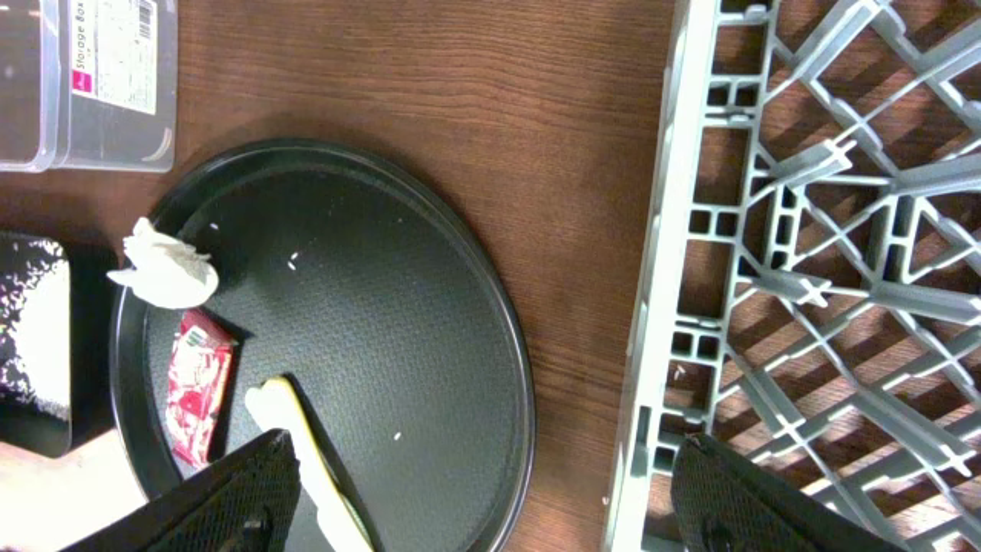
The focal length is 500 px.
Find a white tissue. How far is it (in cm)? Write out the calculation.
Position in the image: (172, 276)
Opposite edges: (148, 301), (182, 242)
Size in pixels = sqrt((182 - 148)**2 + (301 - 242)**2) = 68 px
Real size ~ 5.2 cm
Distance from the camera = focal length * real size / size in pixels = 500 * 5.2 / 68 = 38.2 cm
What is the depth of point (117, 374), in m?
0.414
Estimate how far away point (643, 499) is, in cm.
20.6
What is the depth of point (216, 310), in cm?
39.7
